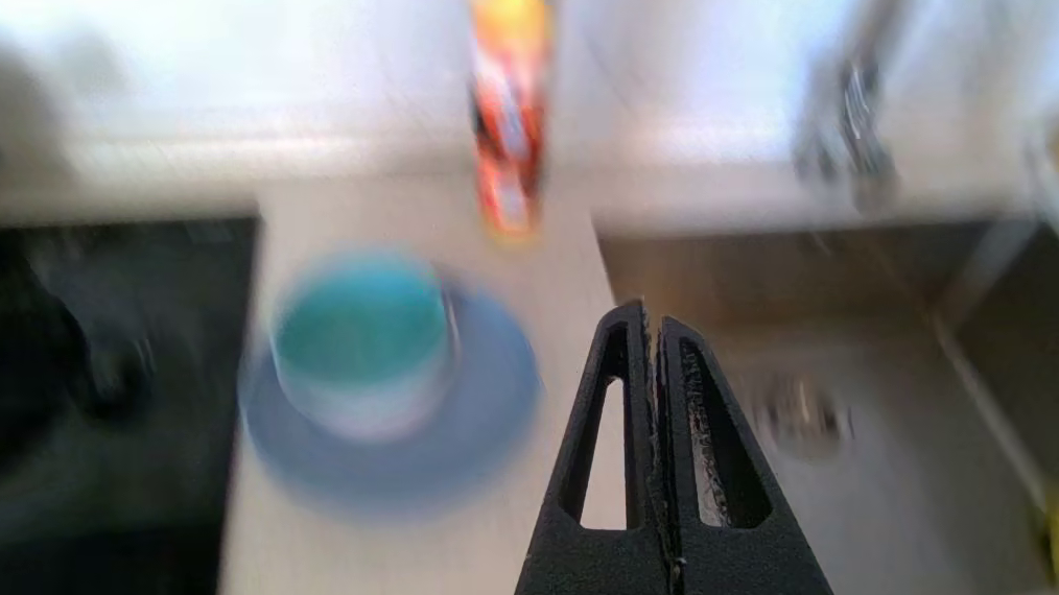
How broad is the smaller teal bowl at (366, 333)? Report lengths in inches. 4.7 in
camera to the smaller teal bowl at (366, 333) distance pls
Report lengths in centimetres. 48.4 cm
